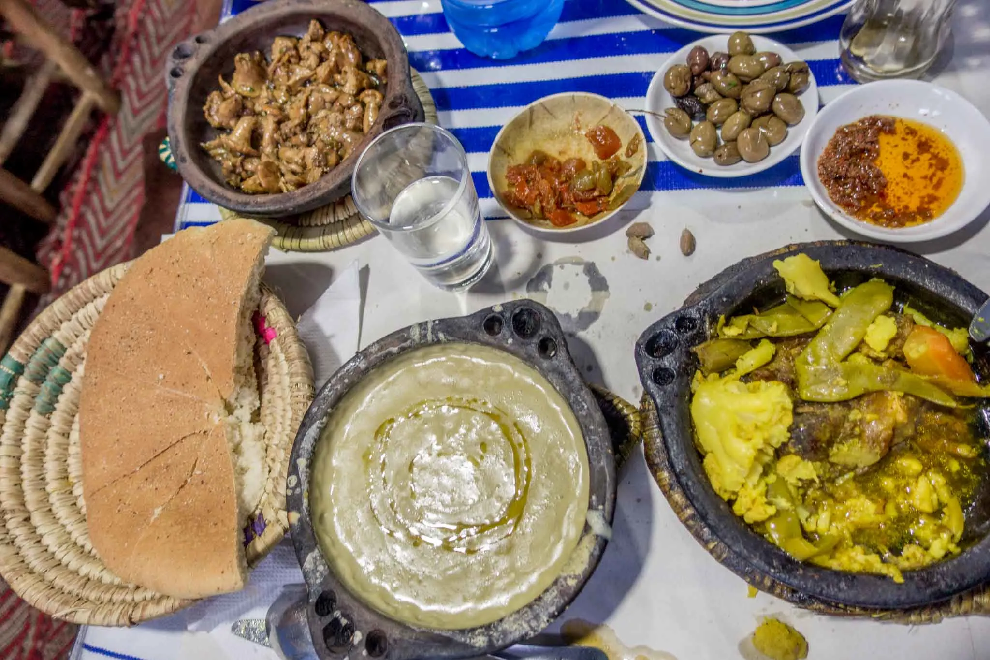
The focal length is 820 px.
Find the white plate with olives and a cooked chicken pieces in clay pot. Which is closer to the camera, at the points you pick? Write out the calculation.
White plate with olives: pixel (732, 105), depth ≈ 52.7 cm
Cooked chicken pieces in clay pot: pixel (293, 110), depth ≈ 58.9 cm
Comparison: 52.7 < 58.9
Answer: white plate with olives
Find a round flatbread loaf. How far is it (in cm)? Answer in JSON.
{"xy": [177, 412], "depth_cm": 50.2}
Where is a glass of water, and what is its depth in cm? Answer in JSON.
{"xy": [424, 203], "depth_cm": 54.7}
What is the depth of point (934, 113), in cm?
50.6
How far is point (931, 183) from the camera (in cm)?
50.1
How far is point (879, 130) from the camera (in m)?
0.51
